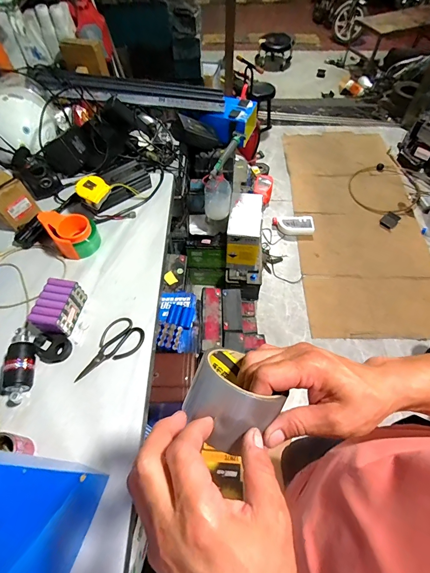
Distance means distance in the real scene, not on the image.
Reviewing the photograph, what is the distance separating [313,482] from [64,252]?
0.734m

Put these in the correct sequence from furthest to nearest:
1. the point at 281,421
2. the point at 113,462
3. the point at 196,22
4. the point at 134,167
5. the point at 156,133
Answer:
the point at 196,22
the point at 156,133
the point at 134,167
the point at 113,462
the point at 281,421

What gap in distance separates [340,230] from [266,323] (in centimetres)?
72.2

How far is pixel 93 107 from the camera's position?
1.109 metres

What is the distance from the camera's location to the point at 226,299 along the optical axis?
122.5 centimetres

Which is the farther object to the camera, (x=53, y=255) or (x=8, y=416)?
(x=53, y=255)

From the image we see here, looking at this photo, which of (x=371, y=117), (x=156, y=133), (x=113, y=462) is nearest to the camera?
(x=113, y=462)

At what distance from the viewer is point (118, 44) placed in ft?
5.395

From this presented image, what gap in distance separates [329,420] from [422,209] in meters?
2.058

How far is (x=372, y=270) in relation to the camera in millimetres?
1673

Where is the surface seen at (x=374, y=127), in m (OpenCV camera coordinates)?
(1.145, -1.145, 2.297)

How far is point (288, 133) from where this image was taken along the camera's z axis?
230.7 cm

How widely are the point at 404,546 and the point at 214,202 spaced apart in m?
1.188

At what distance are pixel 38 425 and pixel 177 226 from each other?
86.8 cm

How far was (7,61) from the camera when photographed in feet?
4.000

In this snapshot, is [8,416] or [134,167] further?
[134,167]

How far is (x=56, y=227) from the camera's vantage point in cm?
78.9

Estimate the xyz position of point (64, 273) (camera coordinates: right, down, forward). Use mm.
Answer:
(-380, -34, 806)

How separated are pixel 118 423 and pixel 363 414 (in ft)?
1.606

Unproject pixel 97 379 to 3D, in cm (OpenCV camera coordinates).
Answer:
(-24.4, 19.3, 66.4)

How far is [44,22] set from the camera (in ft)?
4.391

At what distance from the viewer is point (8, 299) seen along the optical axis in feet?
2.487

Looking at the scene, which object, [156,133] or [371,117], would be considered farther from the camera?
[371,117]
